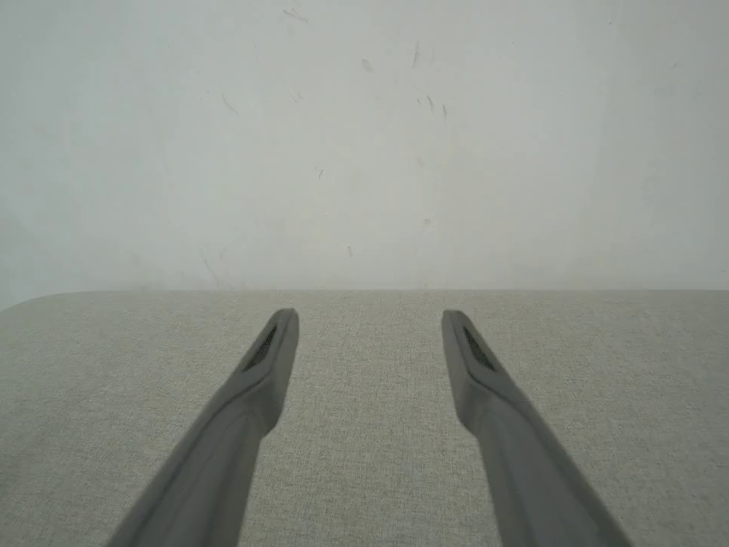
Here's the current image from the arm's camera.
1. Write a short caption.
An open gripper over a bare grey surface by a marked pale wall.
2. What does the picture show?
Two grey gripper fingers reach out over an empty grey, fabric-like surface, with a scuffed white wall behind it.
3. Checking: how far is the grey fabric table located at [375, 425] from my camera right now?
269 mm
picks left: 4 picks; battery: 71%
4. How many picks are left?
4 picks
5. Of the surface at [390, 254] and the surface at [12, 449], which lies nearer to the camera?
the surface at [12, 449]
